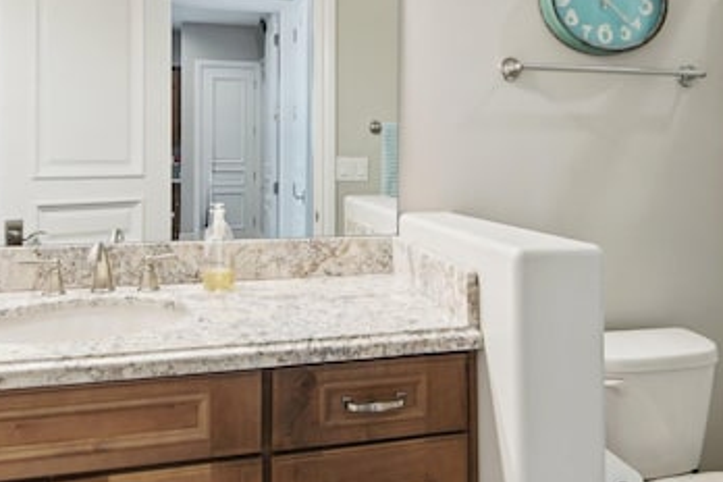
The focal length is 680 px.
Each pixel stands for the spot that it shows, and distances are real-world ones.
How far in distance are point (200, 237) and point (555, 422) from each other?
2.93 feet

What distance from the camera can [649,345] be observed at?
5.64ft

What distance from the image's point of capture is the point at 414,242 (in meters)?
1.58

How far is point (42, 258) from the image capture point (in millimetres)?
1540

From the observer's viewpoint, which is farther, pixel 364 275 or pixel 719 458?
pixel 719 458

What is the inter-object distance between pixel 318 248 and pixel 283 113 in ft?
1.12

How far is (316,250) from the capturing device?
5.54 ft

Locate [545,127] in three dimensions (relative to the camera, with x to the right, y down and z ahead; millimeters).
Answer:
(496, -307, 1809)

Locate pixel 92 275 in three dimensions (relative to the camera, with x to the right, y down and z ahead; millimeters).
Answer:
(-593, 71, 1536)

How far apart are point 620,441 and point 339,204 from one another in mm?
871

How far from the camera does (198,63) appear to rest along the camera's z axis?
5.17ft

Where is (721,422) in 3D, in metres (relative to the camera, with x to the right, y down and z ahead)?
(1.05, 0.52, 2.04)

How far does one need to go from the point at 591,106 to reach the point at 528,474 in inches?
41.7

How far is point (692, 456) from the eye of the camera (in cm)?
173

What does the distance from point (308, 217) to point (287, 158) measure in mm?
152

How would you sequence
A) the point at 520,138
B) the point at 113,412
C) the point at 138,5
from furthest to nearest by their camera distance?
the point at 520,138 > the point at 138,5 > the point at 113,412

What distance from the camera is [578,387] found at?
1.19 metres

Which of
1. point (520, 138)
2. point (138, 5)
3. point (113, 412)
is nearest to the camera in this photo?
point (113, 412)

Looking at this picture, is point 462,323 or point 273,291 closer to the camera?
point 462,323

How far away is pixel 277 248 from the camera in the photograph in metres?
1.67

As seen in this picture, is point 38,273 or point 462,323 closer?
point 462,323

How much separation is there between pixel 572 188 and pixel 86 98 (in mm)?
1251

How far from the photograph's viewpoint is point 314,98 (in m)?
1.66
